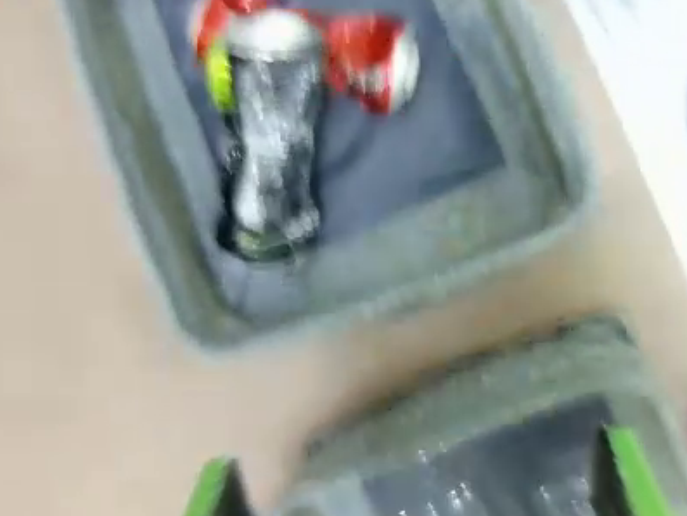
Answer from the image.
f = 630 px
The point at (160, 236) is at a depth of 33.0 cm.
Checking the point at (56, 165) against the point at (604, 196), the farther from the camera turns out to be the point at (56, 165).
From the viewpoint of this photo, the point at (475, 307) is 36.9 cm away.
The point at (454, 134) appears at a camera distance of 35.9 cm.
